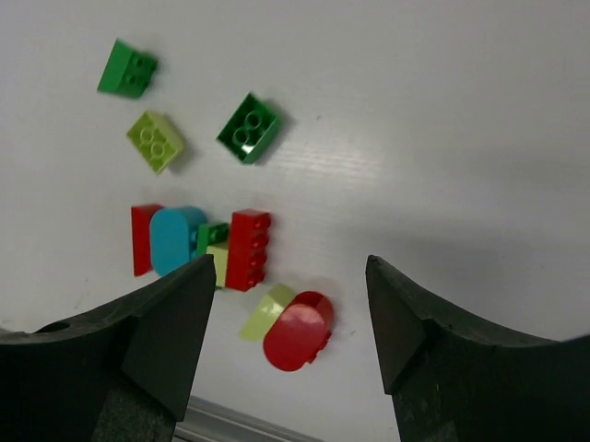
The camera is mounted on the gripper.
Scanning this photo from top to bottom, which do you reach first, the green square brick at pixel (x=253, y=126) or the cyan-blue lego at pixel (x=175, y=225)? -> the green square brick
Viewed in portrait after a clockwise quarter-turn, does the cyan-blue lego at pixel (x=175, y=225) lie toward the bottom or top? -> top
